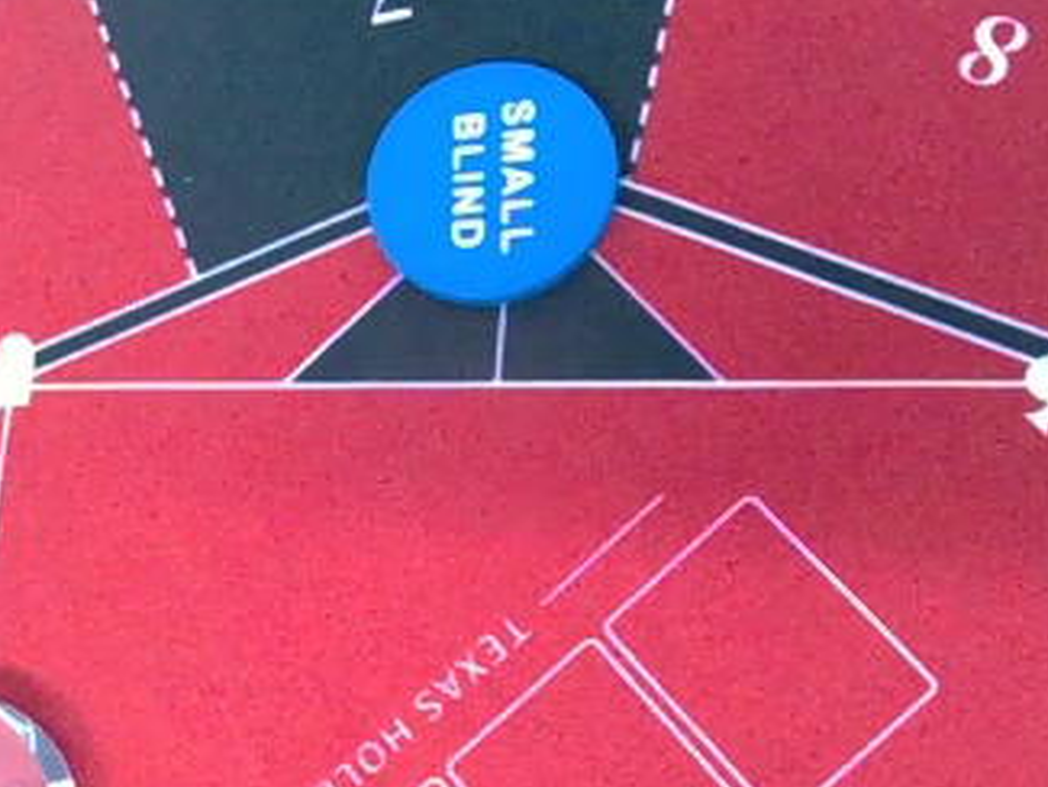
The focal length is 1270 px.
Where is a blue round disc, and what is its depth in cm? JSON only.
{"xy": [501, 188], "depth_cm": 23.9}
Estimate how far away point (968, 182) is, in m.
0.222
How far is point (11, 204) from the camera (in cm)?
26.7
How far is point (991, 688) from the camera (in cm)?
20.6
